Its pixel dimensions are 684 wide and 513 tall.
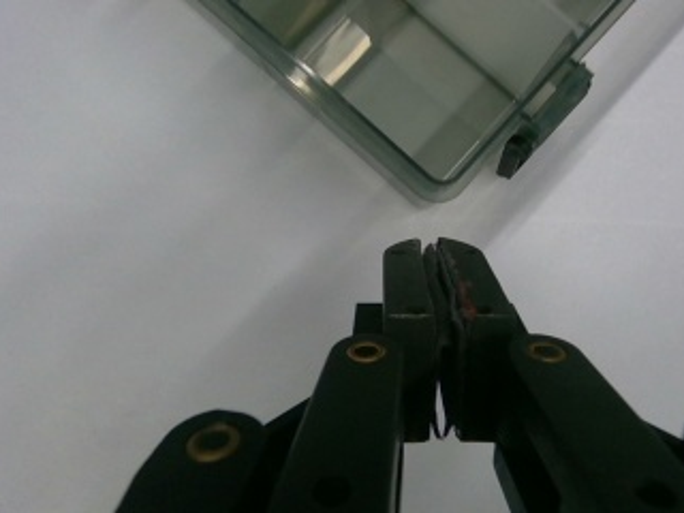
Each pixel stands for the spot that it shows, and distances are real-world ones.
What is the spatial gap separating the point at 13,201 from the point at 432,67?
0.135 meters

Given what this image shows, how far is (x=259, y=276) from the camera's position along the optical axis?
0.143 m

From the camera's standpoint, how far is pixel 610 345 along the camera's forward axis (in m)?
0.135

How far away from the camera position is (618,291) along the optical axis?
136 mm

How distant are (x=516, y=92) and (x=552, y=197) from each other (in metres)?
0.034

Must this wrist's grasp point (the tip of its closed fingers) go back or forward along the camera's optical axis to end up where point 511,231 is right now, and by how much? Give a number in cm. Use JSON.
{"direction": "forward", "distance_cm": 2.8}

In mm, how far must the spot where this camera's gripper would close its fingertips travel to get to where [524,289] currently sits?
45

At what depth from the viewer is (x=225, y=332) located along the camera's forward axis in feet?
0.467

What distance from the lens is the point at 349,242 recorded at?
14.2 cm

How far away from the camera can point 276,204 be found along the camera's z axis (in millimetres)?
144

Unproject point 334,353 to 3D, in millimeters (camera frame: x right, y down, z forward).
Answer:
(-1, 15, 72)

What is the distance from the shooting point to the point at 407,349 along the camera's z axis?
78 millimetres

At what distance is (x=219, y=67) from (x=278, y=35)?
2.1 cm

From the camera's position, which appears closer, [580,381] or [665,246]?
[580,381]

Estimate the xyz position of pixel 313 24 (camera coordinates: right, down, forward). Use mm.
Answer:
(-9, -72, 145)

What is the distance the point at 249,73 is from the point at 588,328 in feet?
0.433

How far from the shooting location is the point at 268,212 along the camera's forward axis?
144mm

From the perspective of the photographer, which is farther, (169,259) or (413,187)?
(169,259)

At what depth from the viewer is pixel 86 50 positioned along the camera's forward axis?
0.151 metres

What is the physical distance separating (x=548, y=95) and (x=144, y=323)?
128mm

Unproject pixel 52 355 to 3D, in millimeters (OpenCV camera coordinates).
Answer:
(-86, 30, 144)

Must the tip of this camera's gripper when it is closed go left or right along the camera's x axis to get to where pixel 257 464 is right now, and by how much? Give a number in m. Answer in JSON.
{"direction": "left", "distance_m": 0.030}

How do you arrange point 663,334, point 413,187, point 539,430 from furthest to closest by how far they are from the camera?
point 663,334 > point 413,187 > point 539,430

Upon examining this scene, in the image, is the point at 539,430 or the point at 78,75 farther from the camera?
the point at 78,75

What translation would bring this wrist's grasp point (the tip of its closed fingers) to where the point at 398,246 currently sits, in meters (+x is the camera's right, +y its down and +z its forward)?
(-0.006, -0.009, 0.001)

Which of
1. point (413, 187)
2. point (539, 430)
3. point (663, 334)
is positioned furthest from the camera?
point (663, 334)

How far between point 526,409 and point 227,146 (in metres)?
0.117
